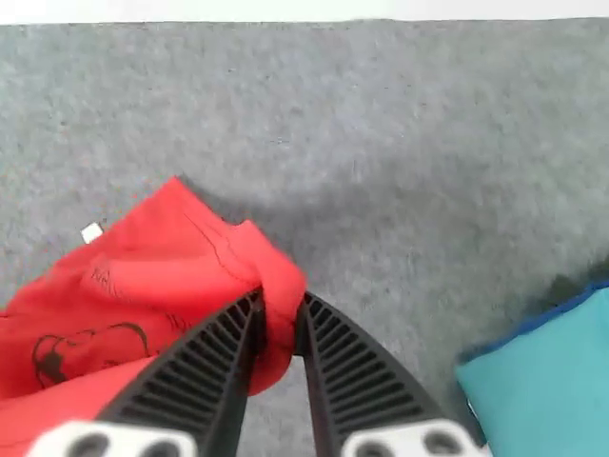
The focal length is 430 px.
Input: Compare the teal shirt located at x=542, y=381 with the spot at x=159, y=129: which one is closer to the camera?
Output: That would be the teal shirt located at x=542, y=381.
Input: I need to know which of the spot at x=595, y=35 and the spot at x=169, y=405 is farther from the camera.
Output: The more distant is the spot at x=595, y=35.
Input: Is it the case that the spot at x=20, y=86 is closer to the camera than the spot at x=527, y=310? Reply YES or NO.
Output: NO.
Input: What depth would a depth sensor at the camera report for the spot at x=347, y=225?
Output: Depth: 35.3 centimeters.
Input: Give me the range from the camera to the spot at x=374, y=234.
Output: The spot at x=374, y=234 sits about 35.0 centimeters away.
